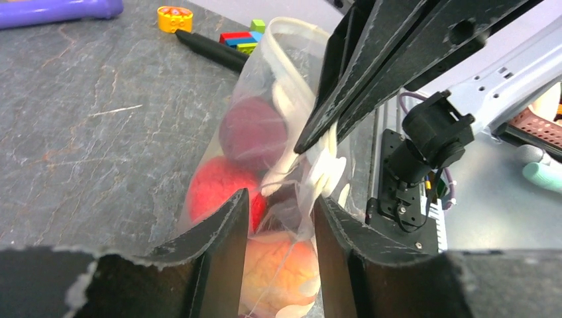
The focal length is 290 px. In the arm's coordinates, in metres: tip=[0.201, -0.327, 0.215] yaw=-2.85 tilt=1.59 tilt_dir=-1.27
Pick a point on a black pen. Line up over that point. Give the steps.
Black pen: pixel (225, 55)
Spot straight below the gripper: (233, 300)
Error right in the picture ≈ -0.063 m
Error up in the picture ≈ 0.398 m
Picture right, in the arm's axes = (cos(yaw), sin(yaw)) = (cos(-2.85), sin(-2.85)) = (-0.958, -0.287)
Picture up, in the arm's axes = (-sin(yaw), cos(yaw)) = (0.287, -0.958)
Move = error right × picture right + error up × picture up = -0.063 × (-0.958, -0.287) + 0.398 × (0.287, -0.958) = (0.175, -0.363) m
New position = tip + move = (0.201, -0.327) + (0.175, -0.363) = (0.376, -0.690) m
Distance to move = √(0.175² + (-0.363)²) = 0.403 m
Lined up before moving (within 0.02 m)? 0.403 ≥ 0.02, so no
